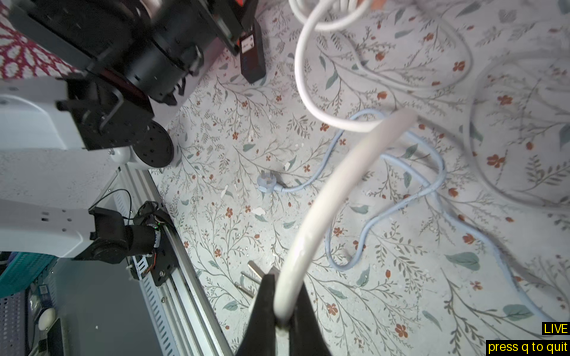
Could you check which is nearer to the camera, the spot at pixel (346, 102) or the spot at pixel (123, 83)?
Of the spot at pixel (346, 102) and the spot at pixel (123, 83), nearest the camera position is the spot at pixel (123, 83).
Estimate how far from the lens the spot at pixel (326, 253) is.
Along the camera's viewing axis, the spot at pixel (326, 253) is 31.2cm out.
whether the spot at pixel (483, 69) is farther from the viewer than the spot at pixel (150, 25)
Yep.
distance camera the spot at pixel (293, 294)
The depth of the spot at pixel (293, 294) is 6.8cm.
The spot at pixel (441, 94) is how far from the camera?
The z-distance from the camera to the spot at pixel (441, 94) is 30.3cm.
